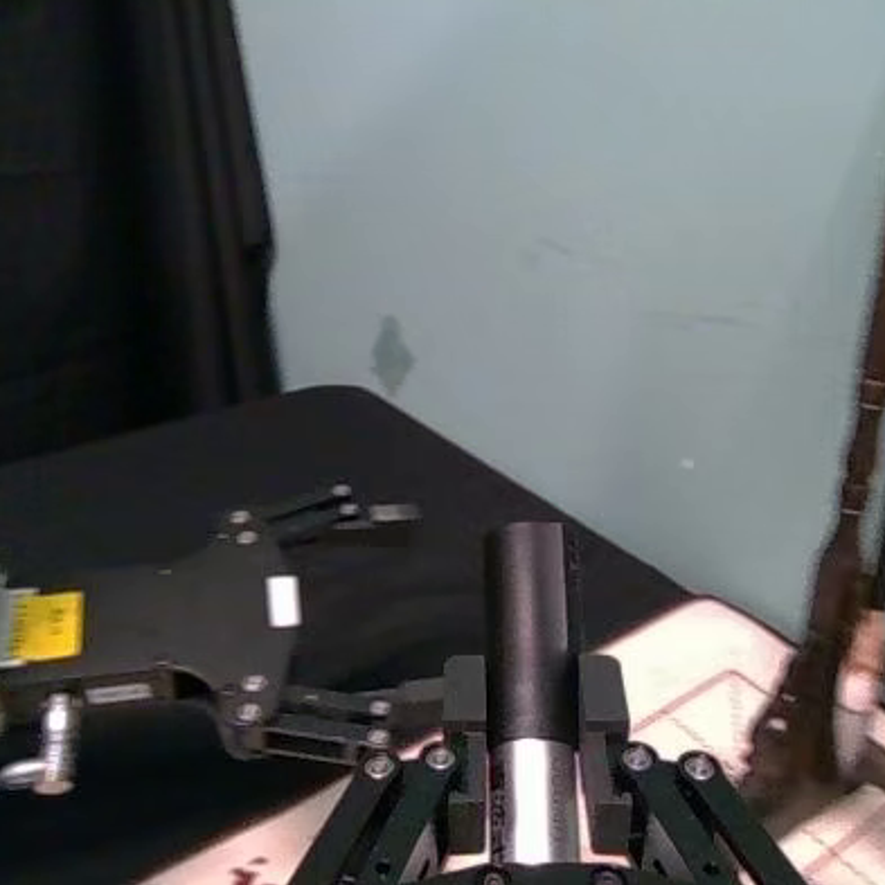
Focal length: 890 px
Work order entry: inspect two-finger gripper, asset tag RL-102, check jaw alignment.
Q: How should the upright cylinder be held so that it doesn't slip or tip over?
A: Grip it firmly by its sides, keeping it upright.
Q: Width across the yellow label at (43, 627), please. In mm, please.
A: 21
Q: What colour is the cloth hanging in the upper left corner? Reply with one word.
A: Black
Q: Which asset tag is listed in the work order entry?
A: The asset tag listed is RL-102.
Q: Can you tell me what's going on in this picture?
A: A robot gripper holds an upright black and silver cylinder, while a second black gripper lies to the left over a dark surface, with a pale blue-grey wall behind.
